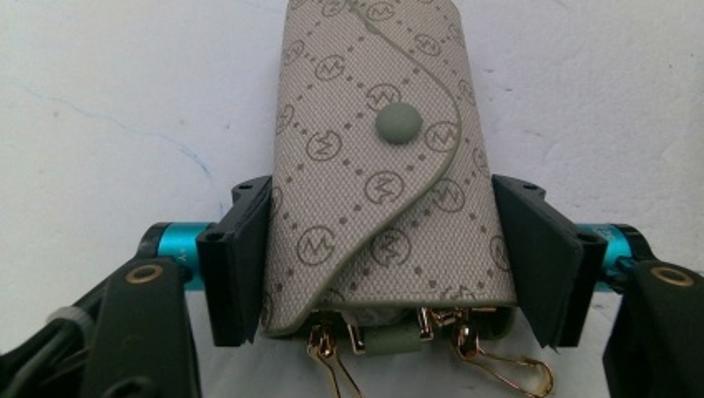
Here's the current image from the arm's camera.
**Question:** How far is it from the point at (x=259, y=246) over to the point at (x=412, y=364)? Use m. No need to be exact.
**Answer:** It comes to 0.05 metres.

**Question:** Compare the point at (x=586, y=194) with the point at (x=412, y=364): which one is closer to the camera?
**Answer:** I'd say the point at (x=412, y=364).

**Question:** I want to know how far the point at (x=608, y=98) is from the camera. Use m. No need to be exact.
**Answer:** Close to 0.13 metres.

**Question:** how far behind the point at (x=636, y=218), depth-wise, is the point at (x=175, y=92)? Use m. No need to be exact.
**Answer:** My estimate is 0.02 metres.

**Question:** how far away is the point at (x=259, y=246) from the camera in this shot
Use m. No need to be exact.
**Answer:** Roughly 0.08 metres.

